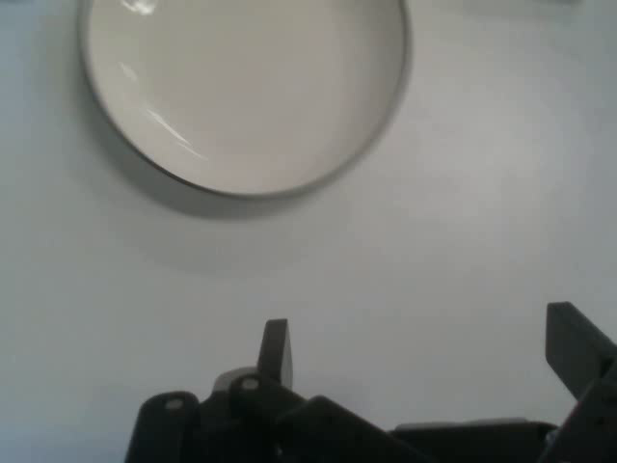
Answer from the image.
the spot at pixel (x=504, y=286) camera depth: 14.2 inches
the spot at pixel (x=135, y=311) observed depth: 13.5 inches
